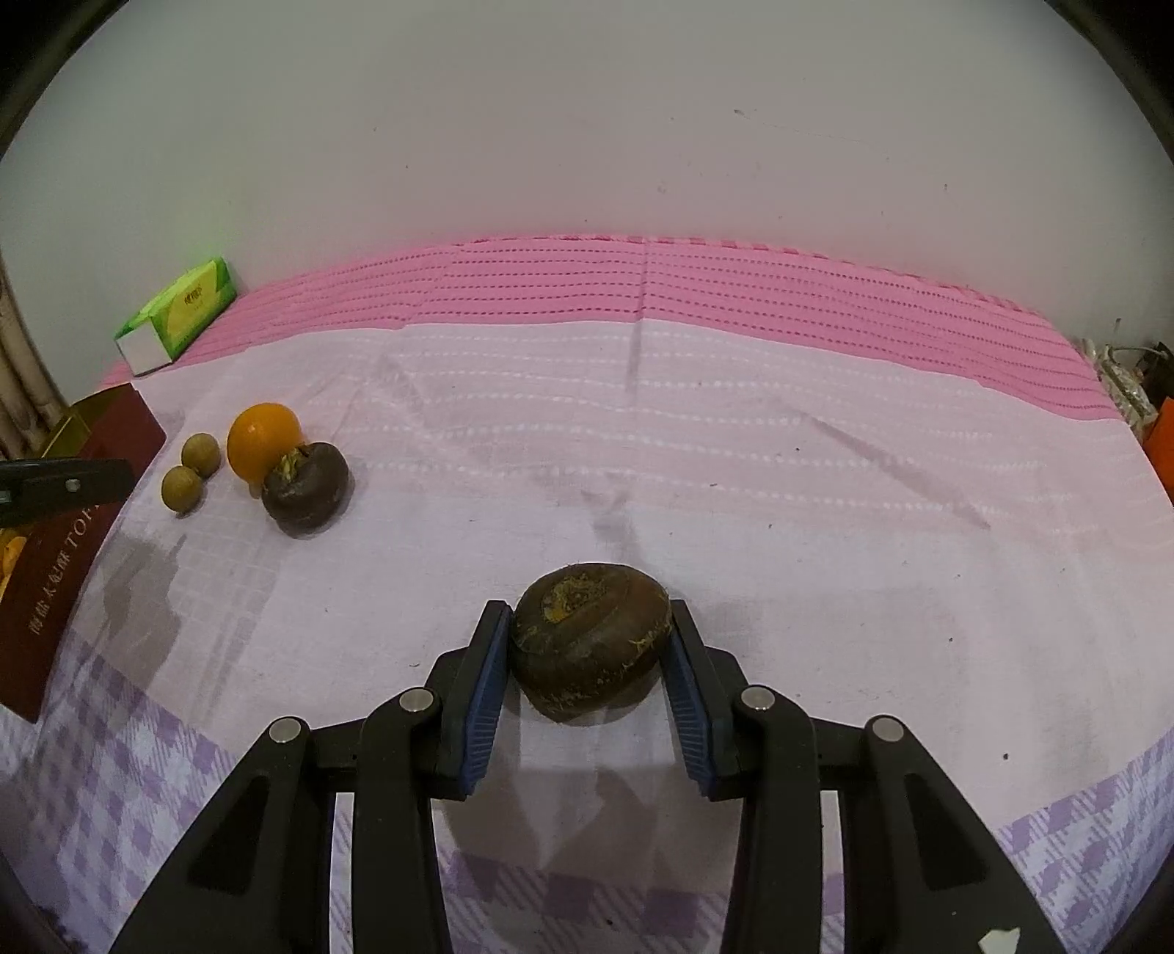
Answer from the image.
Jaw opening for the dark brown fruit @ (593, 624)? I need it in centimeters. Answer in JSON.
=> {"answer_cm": 4.1}
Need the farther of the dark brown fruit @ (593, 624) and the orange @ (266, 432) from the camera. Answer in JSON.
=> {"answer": "orange"}
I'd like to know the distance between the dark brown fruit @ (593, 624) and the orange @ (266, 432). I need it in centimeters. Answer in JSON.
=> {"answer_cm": 15.5}
